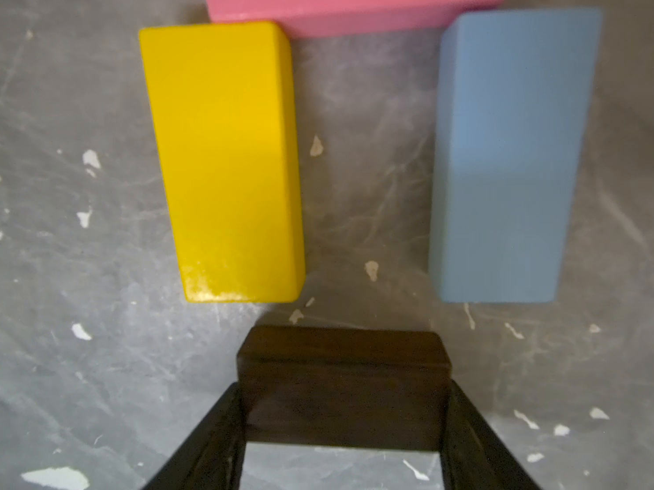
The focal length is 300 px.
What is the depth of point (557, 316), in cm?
9.1
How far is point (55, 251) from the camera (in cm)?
9.2
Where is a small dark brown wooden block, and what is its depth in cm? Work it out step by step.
Position in the image: (332, 386)
Edges: (239, 383), (449, 392)
Apparent span = √((449 − 239)² + (392 − 383)²) = 210 px
Real span ≈ 5.7 cm
Distance = focal length × real span / apparent span = 300 × 5.7 / 210 = 8.1 cm
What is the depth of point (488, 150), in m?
0.067
